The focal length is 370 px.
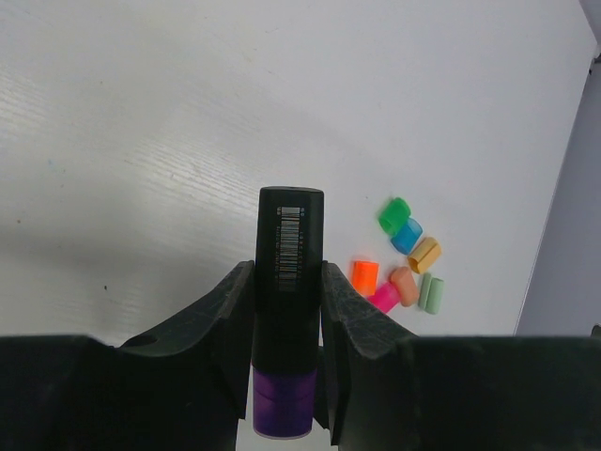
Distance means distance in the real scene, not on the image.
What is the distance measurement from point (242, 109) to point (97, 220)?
12.1cm

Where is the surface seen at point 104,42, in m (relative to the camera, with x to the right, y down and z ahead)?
(-0.112, -0.106, 0.206)

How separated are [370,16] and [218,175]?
19.9 cm

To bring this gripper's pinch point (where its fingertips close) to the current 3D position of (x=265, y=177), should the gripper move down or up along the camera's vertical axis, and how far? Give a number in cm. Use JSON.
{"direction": "up", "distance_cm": 5.7}

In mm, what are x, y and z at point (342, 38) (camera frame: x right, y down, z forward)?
(32, -160, 302)

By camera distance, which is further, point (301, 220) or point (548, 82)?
point (548, 82)

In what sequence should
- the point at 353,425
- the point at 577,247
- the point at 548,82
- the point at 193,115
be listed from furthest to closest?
the point at 577,247 → the point at 548,82 → the point at 193,115 → the point at 353,425

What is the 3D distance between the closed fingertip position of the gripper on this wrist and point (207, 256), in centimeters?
12.7

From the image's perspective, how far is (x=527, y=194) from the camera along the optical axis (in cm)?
53.6

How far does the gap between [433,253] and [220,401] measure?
352 millimetres

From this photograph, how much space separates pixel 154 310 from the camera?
0.243m

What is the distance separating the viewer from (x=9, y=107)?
0.609ft

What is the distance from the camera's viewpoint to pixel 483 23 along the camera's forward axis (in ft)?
1.359

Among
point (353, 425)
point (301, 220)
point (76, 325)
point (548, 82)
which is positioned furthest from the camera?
point (548, 82)

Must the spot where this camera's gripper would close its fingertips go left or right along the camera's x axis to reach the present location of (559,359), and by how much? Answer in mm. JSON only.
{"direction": "right", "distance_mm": 29}

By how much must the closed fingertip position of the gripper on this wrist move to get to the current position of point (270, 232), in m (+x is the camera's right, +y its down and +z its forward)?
(-0.006, -0.016, -0.014)

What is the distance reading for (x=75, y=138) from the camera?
204 mm

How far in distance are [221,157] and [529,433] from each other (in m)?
0.248

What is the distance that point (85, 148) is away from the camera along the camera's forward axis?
0.681 ft

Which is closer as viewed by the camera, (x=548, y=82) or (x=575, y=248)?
(x=548, y=82)

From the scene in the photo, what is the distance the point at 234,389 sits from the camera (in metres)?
0.091

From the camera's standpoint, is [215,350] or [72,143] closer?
[215,350]

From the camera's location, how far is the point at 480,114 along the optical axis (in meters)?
0.437

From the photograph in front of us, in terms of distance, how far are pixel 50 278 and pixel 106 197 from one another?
0.180 feet

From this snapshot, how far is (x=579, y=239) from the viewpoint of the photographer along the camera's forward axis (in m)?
0.603

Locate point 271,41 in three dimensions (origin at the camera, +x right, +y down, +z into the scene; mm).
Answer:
(-23, -138, 266)

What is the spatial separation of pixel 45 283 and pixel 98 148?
0.082 m
